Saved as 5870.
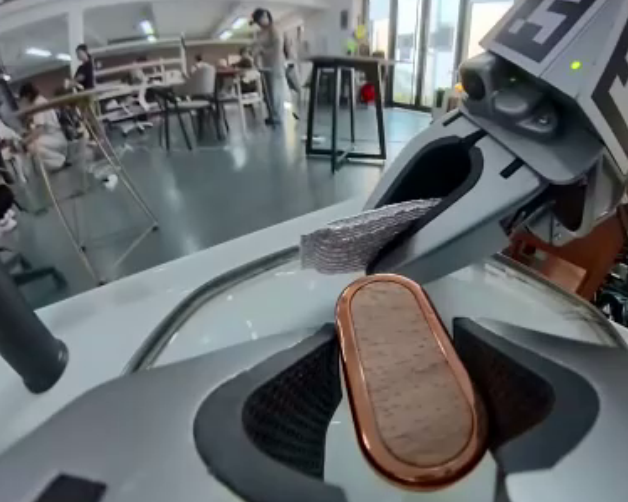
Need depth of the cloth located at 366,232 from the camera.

114 millimeters

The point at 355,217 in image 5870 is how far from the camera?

114 millimeters

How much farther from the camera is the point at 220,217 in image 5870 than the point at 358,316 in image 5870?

1213 millimeters

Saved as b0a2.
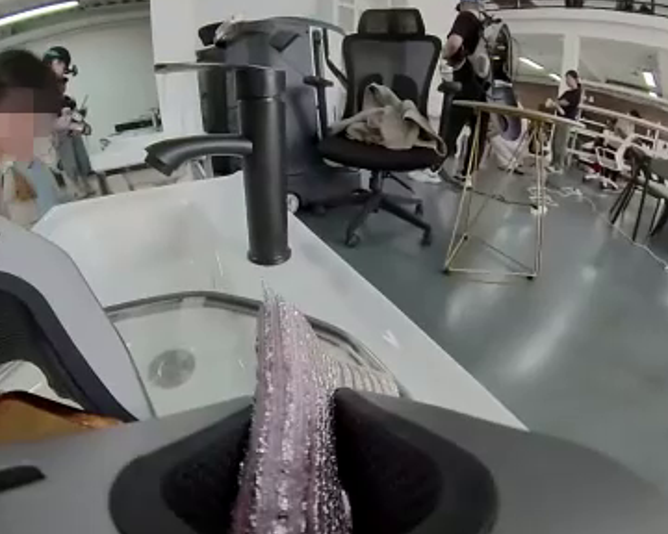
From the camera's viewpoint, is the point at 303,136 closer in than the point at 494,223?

Yep

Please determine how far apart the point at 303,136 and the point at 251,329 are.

1352 millimeters

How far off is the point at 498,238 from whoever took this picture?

1410 millimeters

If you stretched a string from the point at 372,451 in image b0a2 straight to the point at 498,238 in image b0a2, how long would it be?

1608 millimeters

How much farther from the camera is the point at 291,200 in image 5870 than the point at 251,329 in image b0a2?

1193 millimeters

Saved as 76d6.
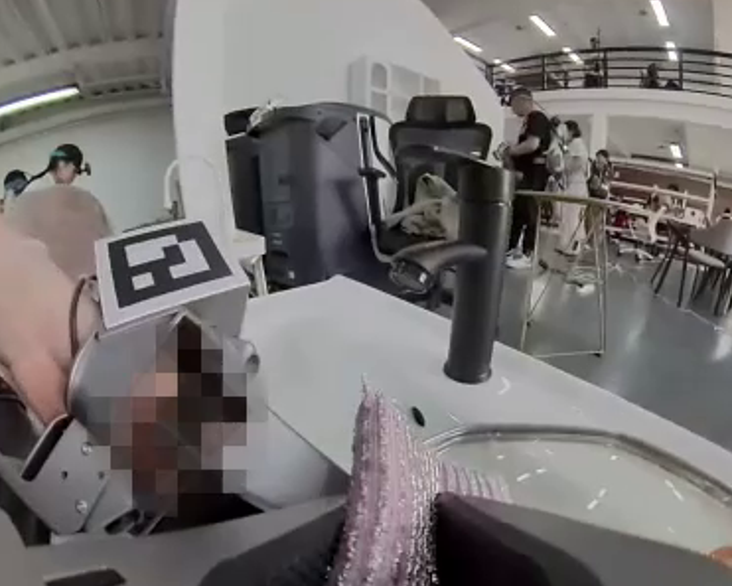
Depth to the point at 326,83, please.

2299 millimeters

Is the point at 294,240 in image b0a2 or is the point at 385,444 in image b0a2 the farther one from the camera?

The point at 294,240 in image b0a2

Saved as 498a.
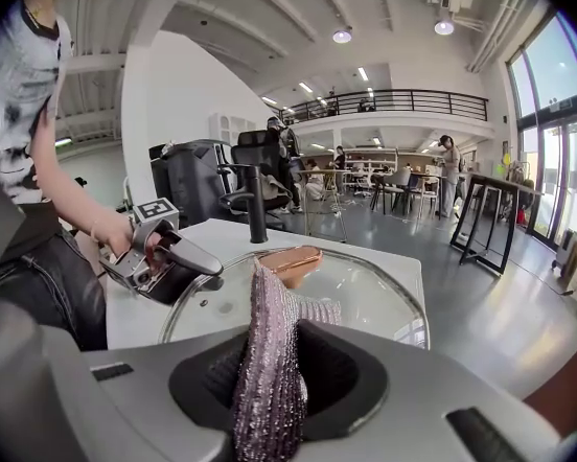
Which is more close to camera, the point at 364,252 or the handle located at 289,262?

The handle located at 289,262

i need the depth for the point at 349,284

215 millimeters

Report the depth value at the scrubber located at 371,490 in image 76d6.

81 millimeters

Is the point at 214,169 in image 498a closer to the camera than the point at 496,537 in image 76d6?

Nope

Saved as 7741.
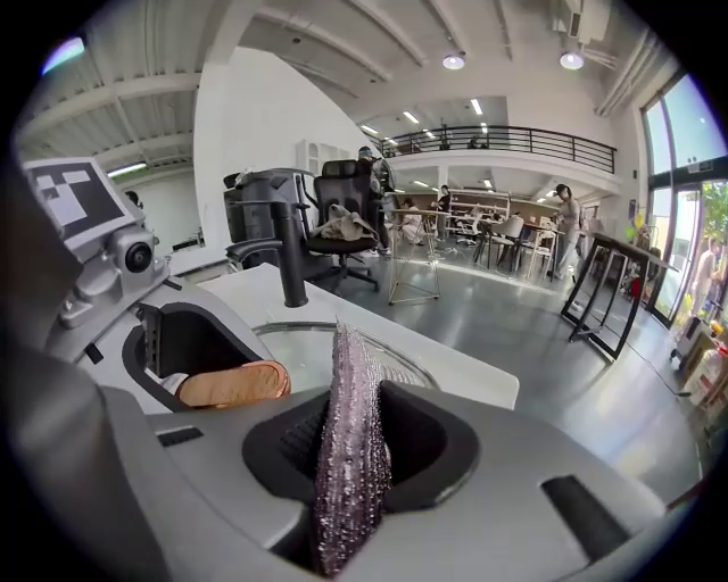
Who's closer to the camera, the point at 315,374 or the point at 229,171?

The point at 315,374

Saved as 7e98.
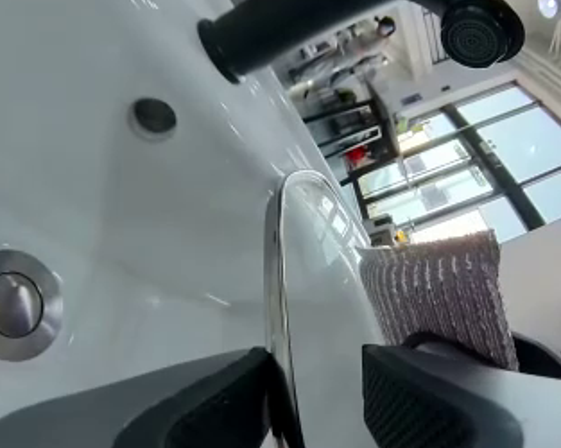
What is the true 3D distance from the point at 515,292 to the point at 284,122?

3732 millimeters

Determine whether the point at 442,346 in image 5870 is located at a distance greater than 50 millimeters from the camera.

Yep

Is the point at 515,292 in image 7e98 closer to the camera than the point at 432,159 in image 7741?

Yep

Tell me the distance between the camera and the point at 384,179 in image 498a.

2293 millimeters

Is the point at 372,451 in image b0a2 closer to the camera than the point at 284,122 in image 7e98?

Yep

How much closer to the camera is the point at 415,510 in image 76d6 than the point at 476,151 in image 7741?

3175 millimeters

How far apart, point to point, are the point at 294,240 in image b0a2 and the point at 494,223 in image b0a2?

1642 millimeters

